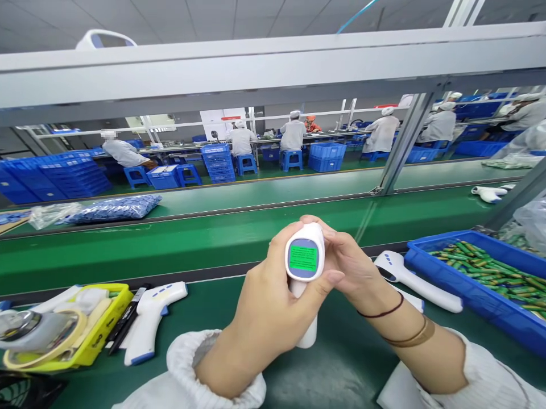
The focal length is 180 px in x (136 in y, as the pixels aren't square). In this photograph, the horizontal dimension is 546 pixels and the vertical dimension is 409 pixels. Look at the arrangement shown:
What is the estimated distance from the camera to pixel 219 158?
117.73 inches

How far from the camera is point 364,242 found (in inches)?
42.27

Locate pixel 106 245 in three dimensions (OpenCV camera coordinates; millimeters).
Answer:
(-529, 172, 491)

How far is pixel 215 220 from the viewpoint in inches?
23.36

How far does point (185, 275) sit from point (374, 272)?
0.385m

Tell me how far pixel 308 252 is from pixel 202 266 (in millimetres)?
416

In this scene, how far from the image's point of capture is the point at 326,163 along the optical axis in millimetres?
3650

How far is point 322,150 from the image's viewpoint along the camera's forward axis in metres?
3.565

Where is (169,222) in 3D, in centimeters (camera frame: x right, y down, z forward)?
(-36.5, 8.6, 57.7)

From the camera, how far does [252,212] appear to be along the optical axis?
0.644 metres

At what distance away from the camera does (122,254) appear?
1.553 feet

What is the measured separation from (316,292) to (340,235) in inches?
3.26

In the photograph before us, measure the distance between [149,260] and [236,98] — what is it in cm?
78.7

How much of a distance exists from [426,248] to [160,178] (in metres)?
3.705

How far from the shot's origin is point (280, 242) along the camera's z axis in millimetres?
168

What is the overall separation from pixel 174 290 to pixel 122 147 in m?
4.080

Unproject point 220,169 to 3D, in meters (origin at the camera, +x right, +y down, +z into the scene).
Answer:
(-0.989, -0.857, 3.188)

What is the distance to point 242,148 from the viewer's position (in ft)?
11.770
